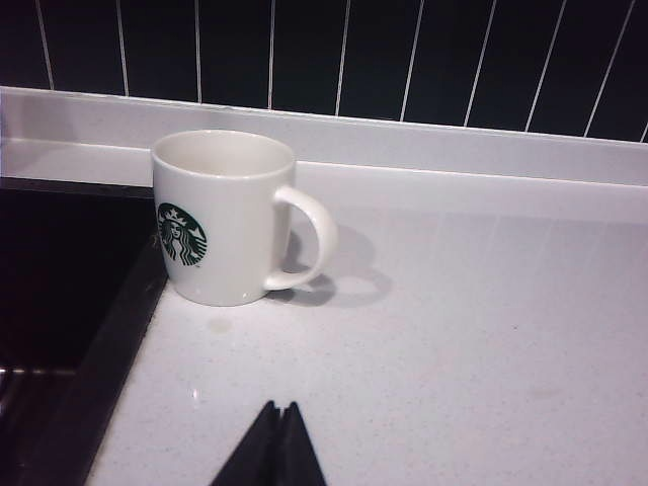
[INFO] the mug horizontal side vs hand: Left.
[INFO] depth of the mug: 26 centimeters.
